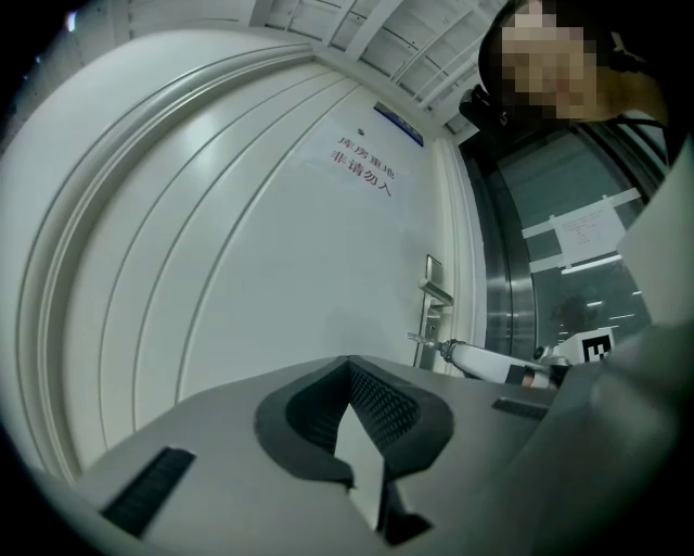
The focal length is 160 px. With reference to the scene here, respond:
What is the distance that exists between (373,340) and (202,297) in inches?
11.65

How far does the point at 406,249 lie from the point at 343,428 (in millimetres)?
409

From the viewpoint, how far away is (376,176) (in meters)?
0.39

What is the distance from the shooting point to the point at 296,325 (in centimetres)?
24.2

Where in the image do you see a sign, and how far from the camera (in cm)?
[363,175], 37.1 cm

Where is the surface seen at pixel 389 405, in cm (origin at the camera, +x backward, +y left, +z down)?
(-6.7, -2.1, 6.3)

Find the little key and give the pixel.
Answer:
[424, 339]

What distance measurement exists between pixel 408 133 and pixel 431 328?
80.6cm

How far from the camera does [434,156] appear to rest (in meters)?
0.64

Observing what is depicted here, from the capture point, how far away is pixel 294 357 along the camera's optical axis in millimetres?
230

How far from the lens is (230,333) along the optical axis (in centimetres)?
19.5

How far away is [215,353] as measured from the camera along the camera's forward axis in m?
0.18

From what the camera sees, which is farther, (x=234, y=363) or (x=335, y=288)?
(x=335, y=288)

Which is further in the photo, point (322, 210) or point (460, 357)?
point (322, 210)

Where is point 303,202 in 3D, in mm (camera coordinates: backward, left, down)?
(-283, 82, -139)

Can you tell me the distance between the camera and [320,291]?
0.27 meters

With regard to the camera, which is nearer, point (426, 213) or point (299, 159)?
point (299, 159)

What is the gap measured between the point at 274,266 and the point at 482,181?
1167 mm

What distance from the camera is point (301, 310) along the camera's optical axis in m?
0.25
